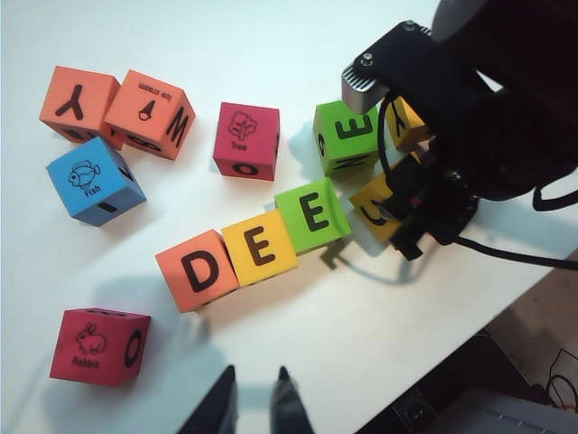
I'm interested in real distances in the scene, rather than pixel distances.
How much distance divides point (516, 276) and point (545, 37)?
0.290m

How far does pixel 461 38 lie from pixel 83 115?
30.5cm

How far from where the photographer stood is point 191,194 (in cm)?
38.7

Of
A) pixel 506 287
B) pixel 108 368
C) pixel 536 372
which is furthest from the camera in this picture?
pixel 536 372

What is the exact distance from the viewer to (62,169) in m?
0.335

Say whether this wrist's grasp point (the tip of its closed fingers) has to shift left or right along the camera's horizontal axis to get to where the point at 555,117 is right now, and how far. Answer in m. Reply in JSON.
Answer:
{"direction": "right", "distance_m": 0.118}

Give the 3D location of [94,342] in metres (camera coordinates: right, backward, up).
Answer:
(-0.153, -0.312, -0.094)

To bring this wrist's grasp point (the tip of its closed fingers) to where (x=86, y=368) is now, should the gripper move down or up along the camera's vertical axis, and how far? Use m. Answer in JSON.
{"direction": "down", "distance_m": 0.075}

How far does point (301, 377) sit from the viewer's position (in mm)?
361

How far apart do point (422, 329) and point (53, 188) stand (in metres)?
0.363

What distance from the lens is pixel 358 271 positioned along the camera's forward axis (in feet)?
1.243

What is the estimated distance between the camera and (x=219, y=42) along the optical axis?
41.5 cm

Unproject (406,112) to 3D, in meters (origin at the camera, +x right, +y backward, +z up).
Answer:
(0.095, -0.353, 0.091)

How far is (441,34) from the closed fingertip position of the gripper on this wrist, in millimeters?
152

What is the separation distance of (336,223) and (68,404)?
275 mm

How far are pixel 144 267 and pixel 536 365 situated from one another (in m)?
1.106

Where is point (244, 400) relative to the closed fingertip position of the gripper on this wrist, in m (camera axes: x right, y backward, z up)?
(-0.036, -0.261, -0.120)

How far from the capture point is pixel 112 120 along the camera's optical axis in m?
0.343

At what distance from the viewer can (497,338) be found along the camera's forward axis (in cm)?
110.3

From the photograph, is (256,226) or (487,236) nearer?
(256,226)

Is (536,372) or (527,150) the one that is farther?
(536,372)

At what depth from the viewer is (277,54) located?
0.415 meters

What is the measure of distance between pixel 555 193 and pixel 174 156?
368 millimetres

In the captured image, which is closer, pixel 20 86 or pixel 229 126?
pixel 229 126

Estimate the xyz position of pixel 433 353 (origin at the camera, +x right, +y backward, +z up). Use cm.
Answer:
(12.2, -36.8, -12.1)

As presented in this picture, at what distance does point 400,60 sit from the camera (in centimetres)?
24.6

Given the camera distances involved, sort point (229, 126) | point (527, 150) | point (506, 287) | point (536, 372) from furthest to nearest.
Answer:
point (536, 372), point (506, 287), point (229, 126), point (527, 150)
